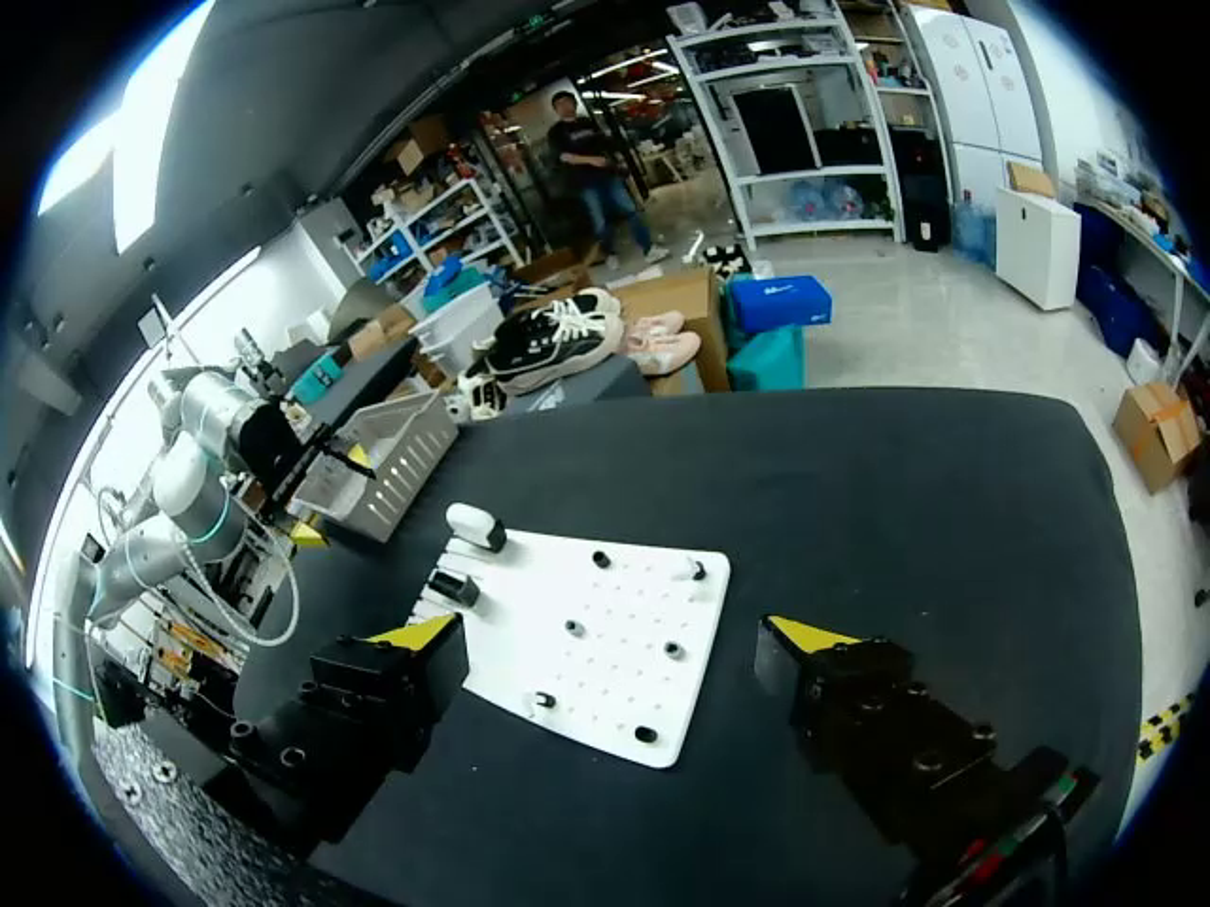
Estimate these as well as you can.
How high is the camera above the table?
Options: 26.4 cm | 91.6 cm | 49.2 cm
26.4 cm
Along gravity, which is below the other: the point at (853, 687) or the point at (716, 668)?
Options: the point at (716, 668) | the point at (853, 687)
the point at (716, 668)
